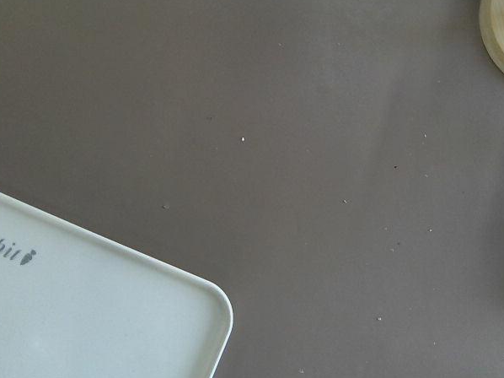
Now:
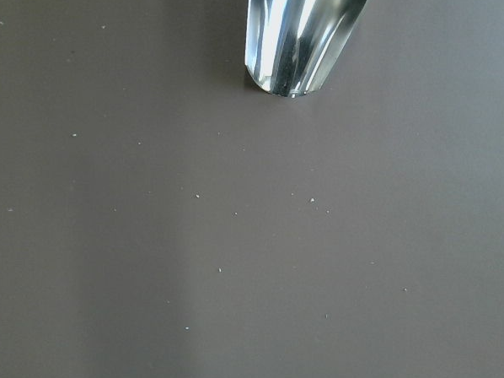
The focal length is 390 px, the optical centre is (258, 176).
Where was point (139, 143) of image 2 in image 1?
[435, 342]
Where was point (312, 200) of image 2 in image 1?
out of view
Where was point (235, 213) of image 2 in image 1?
out of view
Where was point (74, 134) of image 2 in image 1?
[380, 317]
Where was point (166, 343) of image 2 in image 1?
out of view
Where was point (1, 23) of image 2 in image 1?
[345, 200]
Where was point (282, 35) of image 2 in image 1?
out of view
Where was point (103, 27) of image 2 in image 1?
[430, 229]
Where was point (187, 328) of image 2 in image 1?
out of view
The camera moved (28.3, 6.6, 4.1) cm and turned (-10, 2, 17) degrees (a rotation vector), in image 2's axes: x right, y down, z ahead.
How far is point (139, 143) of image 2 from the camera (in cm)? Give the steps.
Match in image 1: (435, 342)
Lens distortion: small
Corrected for the turn = (435, 342) rotated by (10, -2, -17) degrees = (440, 213)
Parallax in x = 440 - 139 = 301 px
Pixels from centre = 440 - 258 = 182 px
Depth = (focal length * move right - pixels from centre * move ahead) / parallax = (390 * 28.3 - 182 * 4.1) / 301 = (11037 - 746.2) / 301 = 10290.8 / 301 = 34.2 cm
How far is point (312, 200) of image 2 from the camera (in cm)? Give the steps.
Match in image 1: out of view, so can't triangulate
Depth by eye ≈ 35.3 cm
